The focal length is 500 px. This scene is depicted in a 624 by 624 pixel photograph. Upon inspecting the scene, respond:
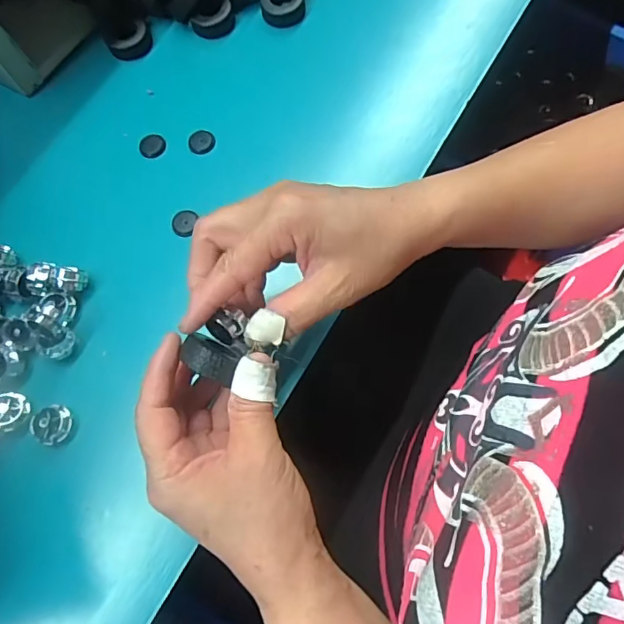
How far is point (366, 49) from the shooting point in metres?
0.424

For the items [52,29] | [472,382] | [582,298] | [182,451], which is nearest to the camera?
[582,298]

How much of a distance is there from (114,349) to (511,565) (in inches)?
11.55

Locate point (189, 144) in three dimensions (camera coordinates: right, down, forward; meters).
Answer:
(-0.101, -0.137, 0.411)

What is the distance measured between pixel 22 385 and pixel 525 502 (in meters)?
0.320

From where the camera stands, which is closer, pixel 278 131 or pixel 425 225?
pixel 425 225

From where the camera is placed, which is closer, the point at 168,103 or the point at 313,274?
the point at 313,274

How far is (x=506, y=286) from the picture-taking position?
1.654 ft

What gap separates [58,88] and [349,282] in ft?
1.209

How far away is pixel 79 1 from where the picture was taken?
0.481 m

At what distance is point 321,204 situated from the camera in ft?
0.827

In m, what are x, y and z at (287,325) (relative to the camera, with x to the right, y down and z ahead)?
(-0.013, 0.007, 0.265)

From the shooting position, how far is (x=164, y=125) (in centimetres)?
41.9

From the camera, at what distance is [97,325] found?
369 mm

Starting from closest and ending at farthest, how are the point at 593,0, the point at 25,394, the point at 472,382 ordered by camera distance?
1. the point at 472,382
2. the point at 25,394
3. the point at 593,0

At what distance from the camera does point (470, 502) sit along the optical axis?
21.8 cm

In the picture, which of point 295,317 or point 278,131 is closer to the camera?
point 295,317

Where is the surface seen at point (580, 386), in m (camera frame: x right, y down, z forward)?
(0.106, 0.029, 0.198)

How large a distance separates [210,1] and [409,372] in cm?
39.9

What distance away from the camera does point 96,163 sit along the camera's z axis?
1.368ft

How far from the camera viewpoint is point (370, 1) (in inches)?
17.60

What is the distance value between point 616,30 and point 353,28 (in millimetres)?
461

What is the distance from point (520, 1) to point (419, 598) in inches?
18.24
